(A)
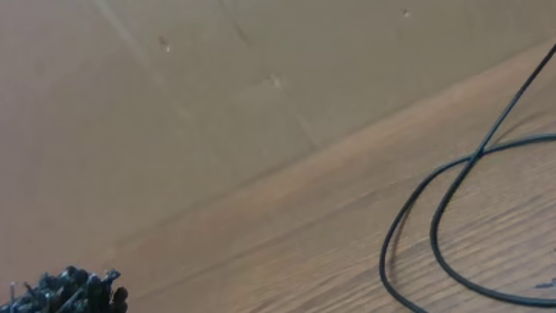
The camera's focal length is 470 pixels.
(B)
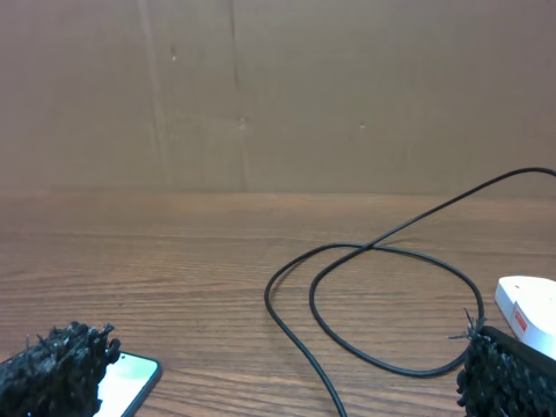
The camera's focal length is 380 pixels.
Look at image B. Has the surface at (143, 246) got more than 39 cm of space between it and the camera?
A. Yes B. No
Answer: A.
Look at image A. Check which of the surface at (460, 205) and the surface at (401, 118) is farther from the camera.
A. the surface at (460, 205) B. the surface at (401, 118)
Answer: B.
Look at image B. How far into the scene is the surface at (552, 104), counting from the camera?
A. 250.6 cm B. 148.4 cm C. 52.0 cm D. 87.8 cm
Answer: C.
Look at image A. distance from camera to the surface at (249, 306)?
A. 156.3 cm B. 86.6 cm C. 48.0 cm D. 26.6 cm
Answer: C.
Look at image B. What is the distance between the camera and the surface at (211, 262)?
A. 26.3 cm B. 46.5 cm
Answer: B.
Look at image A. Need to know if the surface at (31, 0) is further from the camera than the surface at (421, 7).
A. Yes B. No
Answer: A.
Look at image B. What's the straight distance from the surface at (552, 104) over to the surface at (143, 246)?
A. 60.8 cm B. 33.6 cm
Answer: A.
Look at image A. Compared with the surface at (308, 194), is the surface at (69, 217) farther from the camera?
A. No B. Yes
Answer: B.
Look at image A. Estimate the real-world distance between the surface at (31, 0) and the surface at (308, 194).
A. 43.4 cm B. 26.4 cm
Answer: A.
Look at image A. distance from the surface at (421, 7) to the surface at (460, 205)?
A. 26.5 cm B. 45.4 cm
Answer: A.
